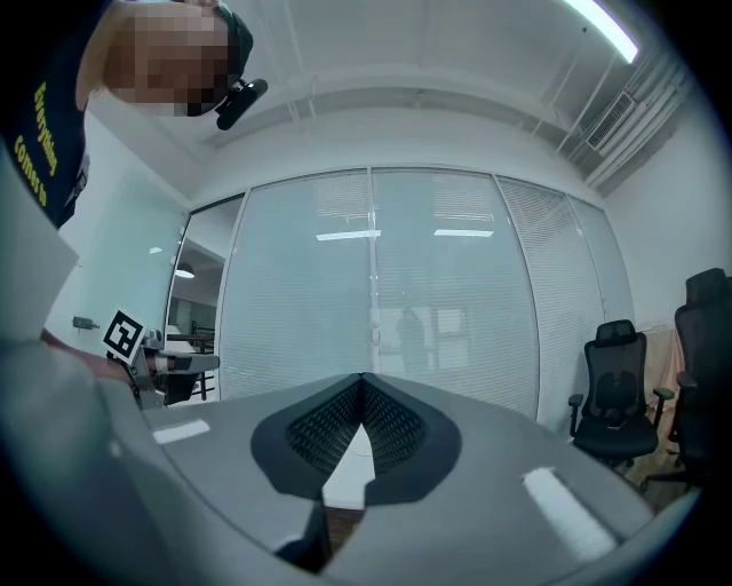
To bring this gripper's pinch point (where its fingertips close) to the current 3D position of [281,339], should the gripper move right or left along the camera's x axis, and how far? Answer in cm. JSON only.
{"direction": "left", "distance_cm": 49.9}

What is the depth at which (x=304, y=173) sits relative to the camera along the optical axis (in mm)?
1251

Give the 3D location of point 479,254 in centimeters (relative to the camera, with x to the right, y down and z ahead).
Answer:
(73.6, -22.6, 98.6)

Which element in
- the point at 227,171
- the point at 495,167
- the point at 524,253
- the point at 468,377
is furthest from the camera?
the point at 227,171

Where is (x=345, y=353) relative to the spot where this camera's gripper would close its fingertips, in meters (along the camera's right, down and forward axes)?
(-0.103, 0.300, 0.815)

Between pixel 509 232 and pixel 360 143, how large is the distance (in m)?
1.46

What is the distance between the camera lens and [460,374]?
0.84 m

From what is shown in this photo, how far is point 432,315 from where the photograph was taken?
93.1cm

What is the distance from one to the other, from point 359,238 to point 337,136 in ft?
4.06

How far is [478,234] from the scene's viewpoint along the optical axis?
1.02 metres

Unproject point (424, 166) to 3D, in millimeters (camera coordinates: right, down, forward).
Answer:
(477, -995, 1181)

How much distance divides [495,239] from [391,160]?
1018 millimetres

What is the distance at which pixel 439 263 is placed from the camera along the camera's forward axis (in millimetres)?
997

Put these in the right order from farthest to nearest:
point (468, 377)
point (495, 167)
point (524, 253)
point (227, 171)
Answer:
point (227, 171)
point (495, 167)
point (524, 253)
point (468, 377)

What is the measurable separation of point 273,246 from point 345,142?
1.19 meters

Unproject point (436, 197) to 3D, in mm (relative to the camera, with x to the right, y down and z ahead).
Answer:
(513, -671, 1117)

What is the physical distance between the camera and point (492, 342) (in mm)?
856

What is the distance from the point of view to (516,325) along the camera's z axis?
859mm

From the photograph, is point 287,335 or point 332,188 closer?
point 287,335

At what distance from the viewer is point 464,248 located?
3.299ft

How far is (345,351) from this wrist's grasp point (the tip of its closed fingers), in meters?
0.87

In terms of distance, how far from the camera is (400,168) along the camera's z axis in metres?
1.21

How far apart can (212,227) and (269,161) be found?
1020 millimetres

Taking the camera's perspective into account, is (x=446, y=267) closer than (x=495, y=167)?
Yes

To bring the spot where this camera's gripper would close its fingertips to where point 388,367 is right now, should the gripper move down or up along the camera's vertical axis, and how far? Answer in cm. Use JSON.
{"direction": "down", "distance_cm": 37.3}

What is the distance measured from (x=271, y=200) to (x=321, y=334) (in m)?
1.16

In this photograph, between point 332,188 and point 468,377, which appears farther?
point 332,188
